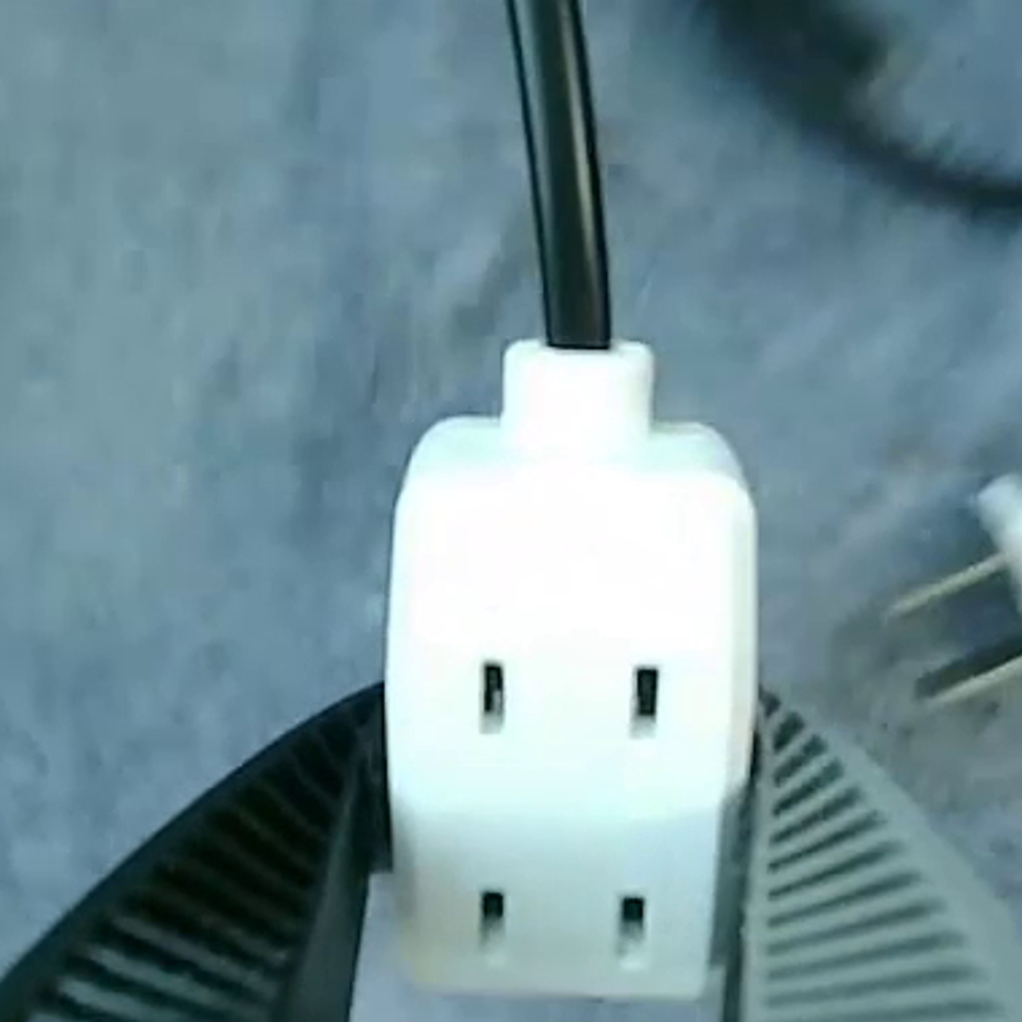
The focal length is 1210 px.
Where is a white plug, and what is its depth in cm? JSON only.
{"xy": [574, 536], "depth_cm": 10.2}
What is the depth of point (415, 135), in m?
0.133
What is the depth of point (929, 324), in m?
0.133
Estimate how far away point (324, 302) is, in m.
0.142
